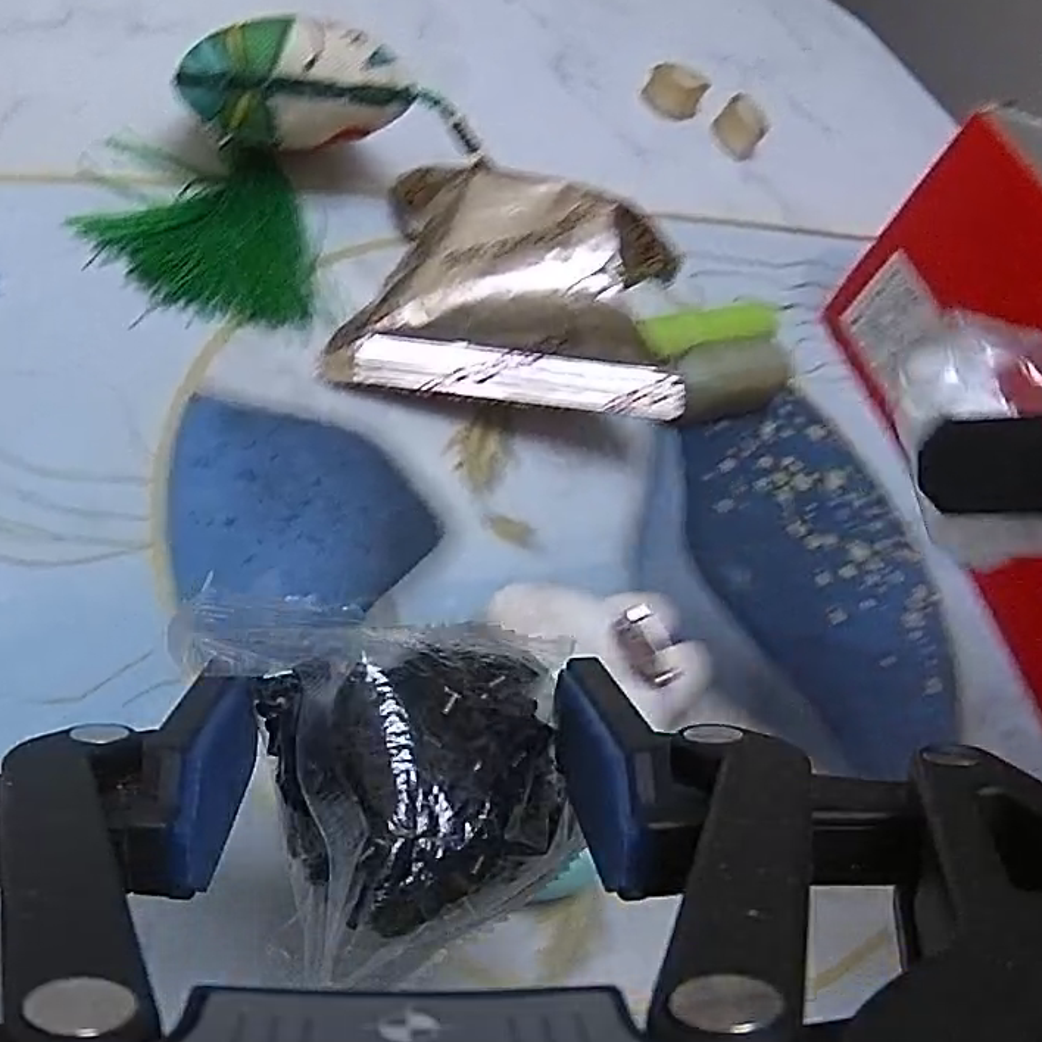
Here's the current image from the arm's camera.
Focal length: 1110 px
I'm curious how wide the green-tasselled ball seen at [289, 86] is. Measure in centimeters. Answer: My estimate is 4.1cm.
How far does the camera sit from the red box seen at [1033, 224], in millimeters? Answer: I'd say 319mm.
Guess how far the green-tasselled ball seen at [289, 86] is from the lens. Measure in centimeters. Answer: I'd say 30.7cm.
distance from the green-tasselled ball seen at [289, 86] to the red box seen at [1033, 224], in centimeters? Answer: Best guess: 24.3cm.
